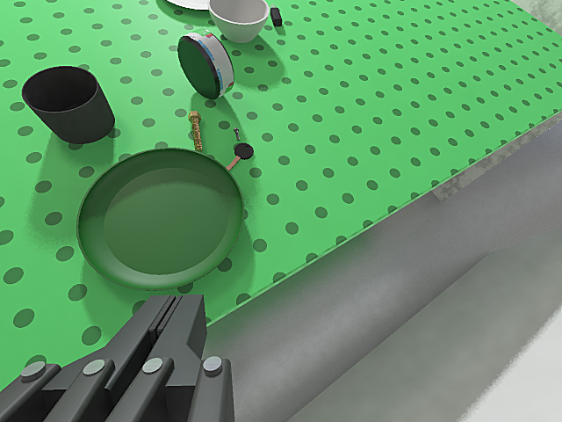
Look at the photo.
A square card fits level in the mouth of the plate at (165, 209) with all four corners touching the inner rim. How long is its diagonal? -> 17.2 centimetres
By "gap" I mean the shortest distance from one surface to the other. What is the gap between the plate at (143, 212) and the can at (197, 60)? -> 9.8 centimetres
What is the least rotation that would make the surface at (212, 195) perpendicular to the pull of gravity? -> 0°
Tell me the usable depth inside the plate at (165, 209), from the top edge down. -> 1.7 centimetres
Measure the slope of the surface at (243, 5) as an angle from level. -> 64°
